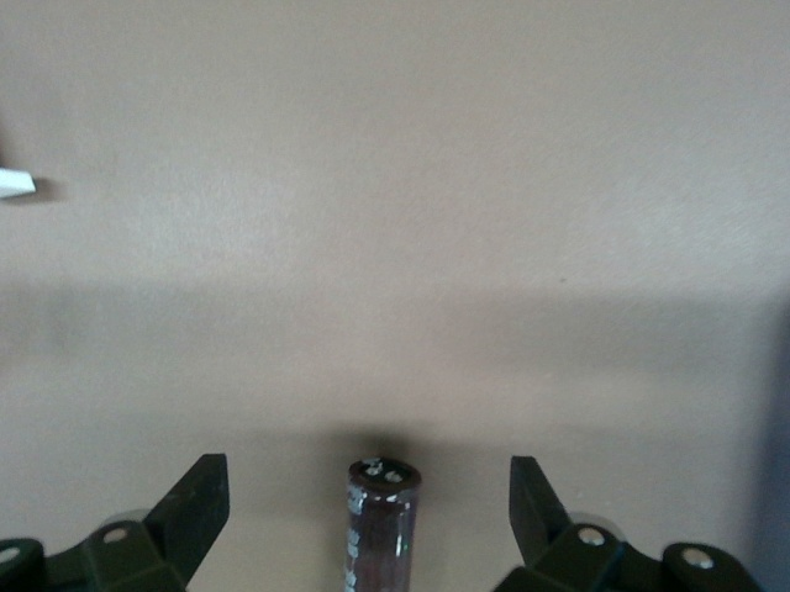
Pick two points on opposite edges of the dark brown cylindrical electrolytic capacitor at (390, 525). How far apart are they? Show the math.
True size ≈ 2.4 cm
Edge pixels: (350, 524), (414, 526)
Size in the image = √((414 − 350)² + (526 − 524)²) = 64 px
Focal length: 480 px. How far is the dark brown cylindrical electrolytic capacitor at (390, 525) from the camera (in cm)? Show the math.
Distance from the camera = focal length × true size / size in the image = 480 × 2.4 / 64 = 18.0 cm
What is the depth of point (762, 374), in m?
0.19
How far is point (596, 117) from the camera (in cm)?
19.1
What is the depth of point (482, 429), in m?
0.20
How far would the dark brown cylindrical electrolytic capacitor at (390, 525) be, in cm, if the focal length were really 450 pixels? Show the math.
Distance from the camera = focal length × true size / size in the image = 450 × 2.4 / 64 = 16.9 cm
